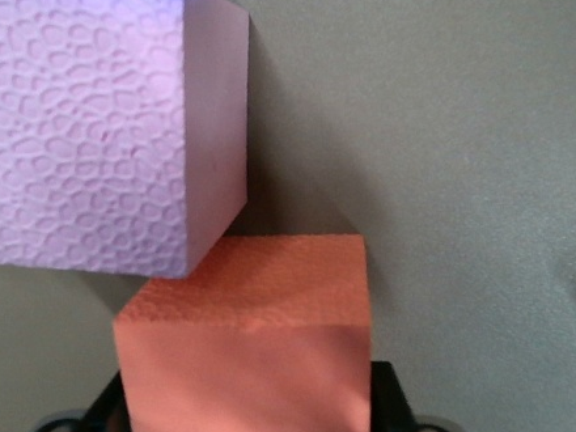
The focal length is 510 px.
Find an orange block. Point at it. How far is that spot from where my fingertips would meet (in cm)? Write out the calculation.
Where the fingertips would meet: at (259, 397), depth: about 16.4 cm
Orange block: at (244, 356), depth: about 11.3 cm
Ahead = object depth - fingertip depth = 11.3 - 16.4 = -5.1 cm
Right of the fingertips: about 0.0 cm
Down from the fingertips: about -2.8 cm
Distance = sqrt(ahead^2 + right^2 + down^2) = sqrt((-5.1)^2 + 0.0^2 + (-2.8)^2) = 5.8 cm
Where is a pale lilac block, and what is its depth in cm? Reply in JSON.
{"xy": [72, 101], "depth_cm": 9.7}
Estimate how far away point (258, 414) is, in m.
0.118
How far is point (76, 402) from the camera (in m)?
0.198
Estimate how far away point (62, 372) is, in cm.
19.5
